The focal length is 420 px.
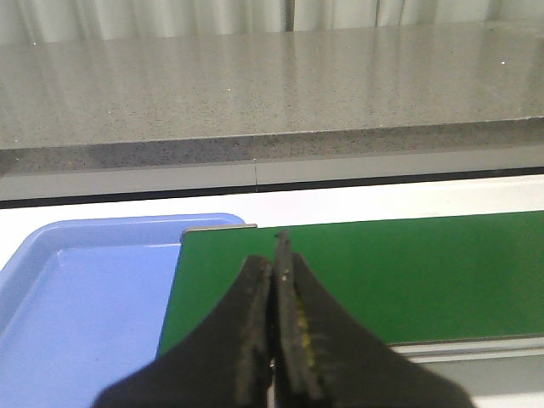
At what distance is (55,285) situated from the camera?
1.547 ft

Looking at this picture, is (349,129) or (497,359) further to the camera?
(349,129)

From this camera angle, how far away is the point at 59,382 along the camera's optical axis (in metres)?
0.37

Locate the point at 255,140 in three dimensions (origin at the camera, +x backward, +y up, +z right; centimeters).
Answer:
(-57.3, 6.1, -2.4)

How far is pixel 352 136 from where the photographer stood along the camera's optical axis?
22.53 inches

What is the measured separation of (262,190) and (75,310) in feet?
0.96

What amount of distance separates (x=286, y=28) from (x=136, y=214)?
69.3cm

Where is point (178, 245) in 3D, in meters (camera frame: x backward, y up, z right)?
(-0.520, -0.075, -0.118)

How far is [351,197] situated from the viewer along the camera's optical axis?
1.954 ft

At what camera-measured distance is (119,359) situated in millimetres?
385

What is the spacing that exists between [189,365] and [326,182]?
563 mm

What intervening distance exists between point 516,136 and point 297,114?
30.2 cm

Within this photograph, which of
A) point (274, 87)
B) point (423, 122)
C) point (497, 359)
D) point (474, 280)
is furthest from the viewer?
point (274, 87)

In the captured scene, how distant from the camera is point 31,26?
1.06m

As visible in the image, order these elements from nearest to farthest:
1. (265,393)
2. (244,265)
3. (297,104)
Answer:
(265,393), (244,265), (297,104)

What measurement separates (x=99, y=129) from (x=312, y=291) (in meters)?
0.58

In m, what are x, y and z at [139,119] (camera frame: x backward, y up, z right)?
(-0.631, 0.099, -0.200)

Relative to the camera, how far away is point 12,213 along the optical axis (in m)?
0.60

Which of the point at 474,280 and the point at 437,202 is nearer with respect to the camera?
the point at 474,280

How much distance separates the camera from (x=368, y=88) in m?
0.69

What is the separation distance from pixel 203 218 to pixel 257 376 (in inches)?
17.98

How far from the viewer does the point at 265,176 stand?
0.61 m

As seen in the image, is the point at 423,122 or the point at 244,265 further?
the point at 423,122
